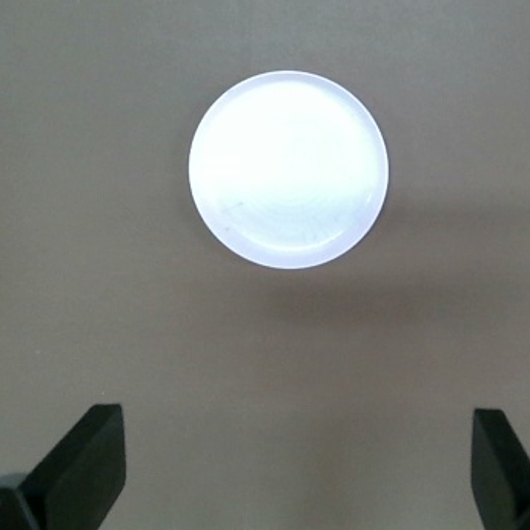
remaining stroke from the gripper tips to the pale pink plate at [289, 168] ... 16.0 inches
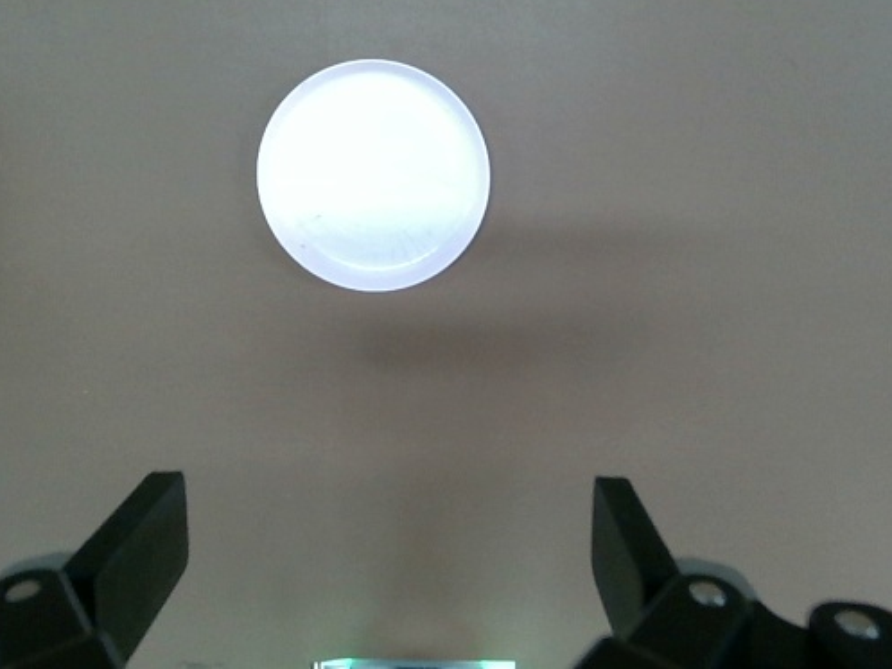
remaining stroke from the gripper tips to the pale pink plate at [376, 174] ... 16.1 inches
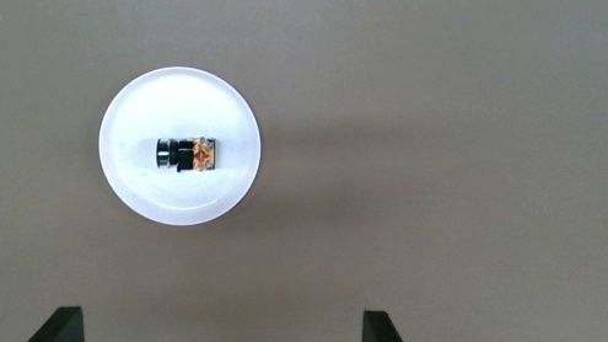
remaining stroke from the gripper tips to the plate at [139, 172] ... 15.7 inches
